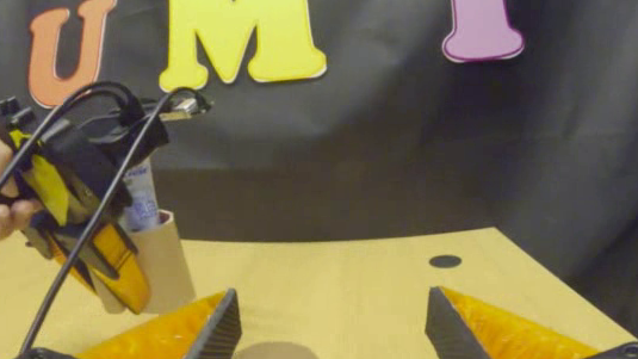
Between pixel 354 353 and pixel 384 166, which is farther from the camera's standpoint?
pixel 384 166

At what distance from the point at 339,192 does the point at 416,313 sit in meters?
0.318

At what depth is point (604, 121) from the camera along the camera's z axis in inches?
21.01

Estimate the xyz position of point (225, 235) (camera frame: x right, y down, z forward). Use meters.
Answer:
(-0.184, 0.130, 0.738)

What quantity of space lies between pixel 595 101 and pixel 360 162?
449mm

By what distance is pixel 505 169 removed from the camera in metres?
0.621

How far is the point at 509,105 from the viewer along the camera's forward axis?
0.585 m

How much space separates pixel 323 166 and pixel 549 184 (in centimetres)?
41.3

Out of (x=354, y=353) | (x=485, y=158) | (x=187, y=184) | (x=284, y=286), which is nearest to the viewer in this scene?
(x=354, y=353)

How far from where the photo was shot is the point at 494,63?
56.9 cm

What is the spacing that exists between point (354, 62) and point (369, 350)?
0.507 meters

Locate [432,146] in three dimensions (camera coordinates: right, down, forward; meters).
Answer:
(0.196, -0.062, 0.639)

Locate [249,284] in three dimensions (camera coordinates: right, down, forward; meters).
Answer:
(-0.101, 0.177, 0.538)

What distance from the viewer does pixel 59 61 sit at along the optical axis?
2.479ft

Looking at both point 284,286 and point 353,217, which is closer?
point 284,286

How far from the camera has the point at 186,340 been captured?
0.112 m

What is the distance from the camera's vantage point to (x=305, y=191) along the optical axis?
695mm

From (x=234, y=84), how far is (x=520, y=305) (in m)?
0.624

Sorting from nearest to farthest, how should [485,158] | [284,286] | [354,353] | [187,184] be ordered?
1. [354,353]
2. [284,286]
3. [485,158]
4. [187,184]

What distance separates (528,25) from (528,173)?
0.975 feet

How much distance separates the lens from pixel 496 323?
0.113m

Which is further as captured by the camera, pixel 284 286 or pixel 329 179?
pixel 329 179

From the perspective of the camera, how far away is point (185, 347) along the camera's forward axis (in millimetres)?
107
